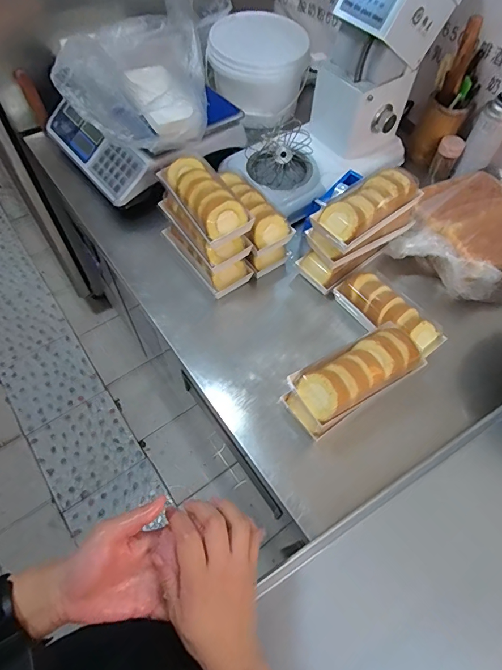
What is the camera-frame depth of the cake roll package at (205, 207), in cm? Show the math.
Edges: (176, 160), (237, 237)
True size parallel to the image plane ≈ 16.3 cm
Size in the image = √((237 − 176)² + (237 − 160)²) = 98 px
Focal length ≈ 400 px
Distance = focal length × true size ÷ size in the image = 400 × 16.3 ÷ 98 = 66.5 cm
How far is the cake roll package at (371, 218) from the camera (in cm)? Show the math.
Edges: (322, 245), (417, 181)
True size parallel to the image plane ≈ 19.1 cm
Size in the image = √((417 − 322)² + (245 − 181)²) = 115 px
Distance = focal length × true size ÷ size in the image = 400 × 19.1 ÷ 115 = 66.4 cm
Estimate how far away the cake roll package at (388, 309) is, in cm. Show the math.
Edges: (344, 279), (433, 352)
True size parallel to the image plane ≈ 19.6 cm
Size in the image = √((433 − 344)² + (352 − 279)²) = 115 px
Distance = focal length × true size ÷ size in the image = 400 × 19.6 ÷ 115 = 68.2 cm
